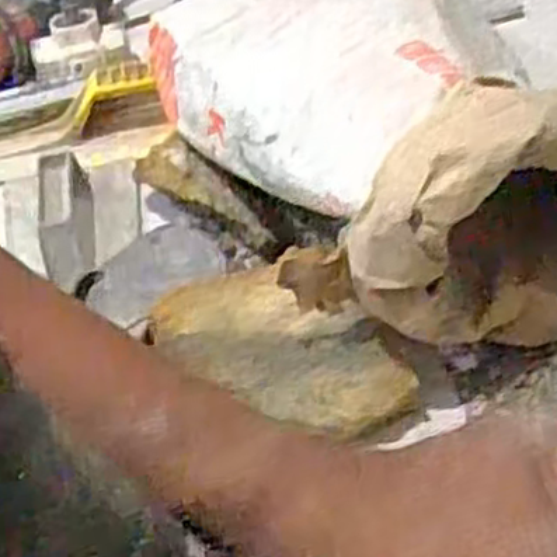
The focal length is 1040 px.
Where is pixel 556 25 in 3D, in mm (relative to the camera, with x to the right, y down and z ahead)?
(274, -250, 1005)

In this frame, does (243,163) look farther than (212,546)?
Yes

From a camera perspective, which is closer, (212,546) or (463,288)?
(212,546)

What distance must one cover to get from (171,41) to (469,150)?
1.168 feet

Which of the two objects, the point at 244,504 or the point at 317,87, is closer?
the point at 244,504

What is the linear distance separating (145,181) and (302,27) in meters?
0.193

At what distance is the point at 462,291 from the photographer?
65.9 cm

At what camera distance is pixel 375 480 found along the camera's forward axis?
0.330m

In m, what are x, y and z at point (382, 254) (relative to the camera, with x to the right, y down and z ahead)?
(0.062, -0.014, 0.616)

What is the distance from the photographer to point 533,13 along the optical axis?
1.020m

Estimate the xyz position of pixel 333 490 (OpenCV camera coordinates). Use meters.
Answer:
(0.017, 0.067, 0.328)

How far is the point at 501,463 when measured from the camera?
336 mm

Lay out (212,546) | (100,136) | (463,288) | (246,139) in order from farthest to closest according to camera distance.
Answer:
1. (100,136)
2. (246,139)
3. (463,288)
4. (212,546)

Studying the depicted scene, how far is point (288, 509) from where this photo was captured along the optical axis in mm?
325

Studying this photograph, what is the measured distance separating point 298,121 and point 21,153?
33.7 centimetres

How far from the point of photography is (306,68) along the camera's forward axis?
2.433 feet

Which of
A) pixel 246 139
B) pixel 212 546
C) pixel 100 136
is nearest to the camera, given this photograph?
pixel 212 546

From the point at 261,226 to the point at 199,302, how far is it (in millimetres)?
94

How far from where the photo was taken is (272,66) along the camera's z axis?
2.515ft

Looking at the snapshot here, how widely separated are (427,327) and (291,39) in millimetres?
260

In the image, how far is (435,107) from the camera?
0.626 metres

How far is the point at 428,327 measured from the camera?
2.161 feet

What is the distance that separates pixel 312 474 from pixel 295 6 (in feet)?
1.865
